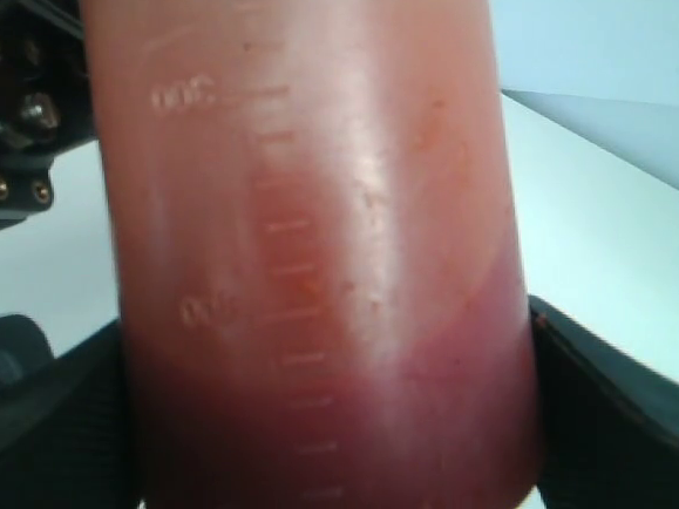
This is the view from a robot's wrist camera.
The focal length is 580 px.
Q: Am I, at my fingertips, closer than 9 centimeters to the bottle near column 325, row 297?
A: yes
